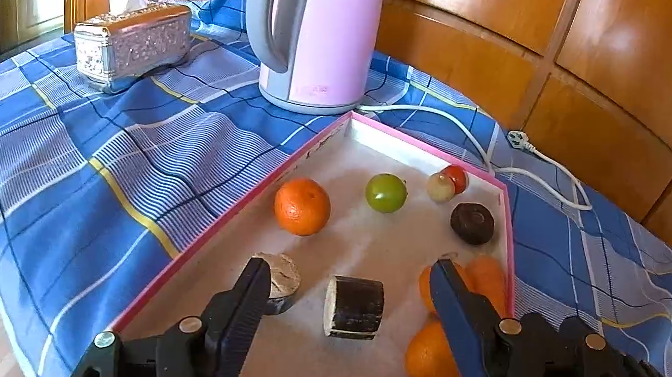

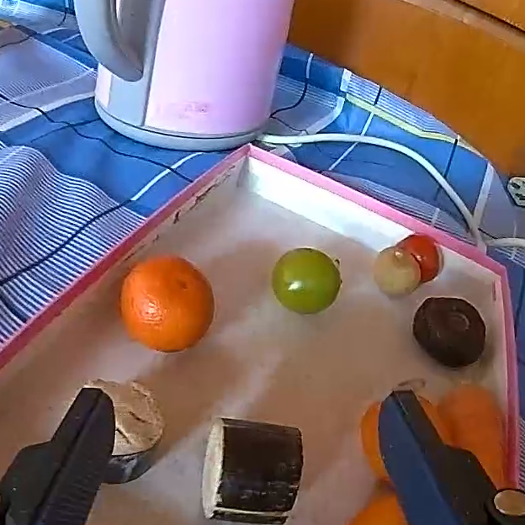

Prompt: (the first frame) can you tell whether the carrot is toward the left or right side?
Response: right

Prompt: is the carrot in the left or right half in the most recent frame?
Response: right

